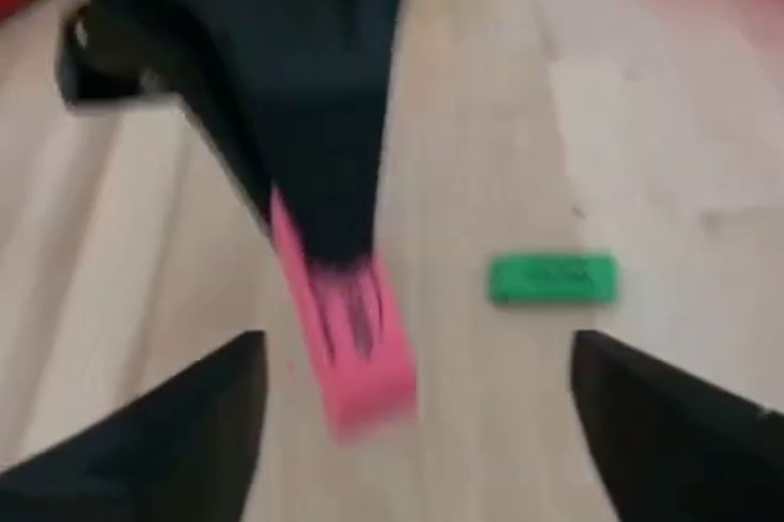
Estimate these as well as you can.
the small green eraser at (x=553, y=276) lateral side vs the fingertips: right
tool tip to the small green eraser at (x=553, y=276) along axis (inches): 5.1
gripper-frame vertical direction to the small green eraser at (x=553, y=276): down
